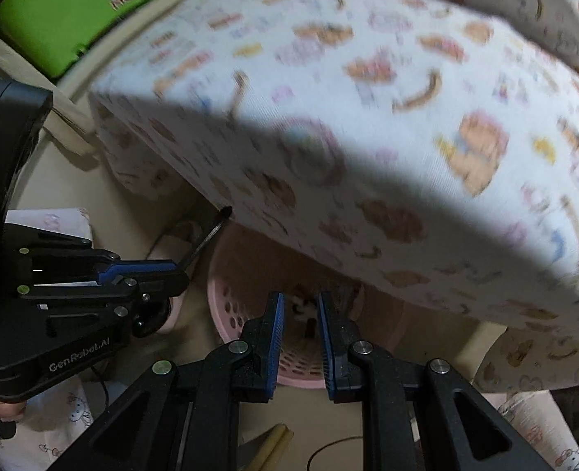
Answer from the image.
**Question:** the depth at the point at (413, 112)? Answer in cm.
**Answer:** 8.4 cm

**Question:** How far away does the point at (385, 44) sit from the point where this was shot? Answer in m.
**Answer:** 0.102 m

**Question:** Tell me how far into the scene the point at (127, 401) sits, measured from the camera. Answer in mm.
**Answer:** 49 mm

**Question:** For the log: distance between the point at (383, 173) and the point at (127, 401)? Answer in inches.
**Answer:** 4.3 in

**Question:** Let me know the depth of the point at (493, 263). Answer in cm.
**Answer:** 7.6 cm

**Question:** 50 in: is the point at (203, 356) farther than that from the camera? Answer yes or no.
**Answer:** no

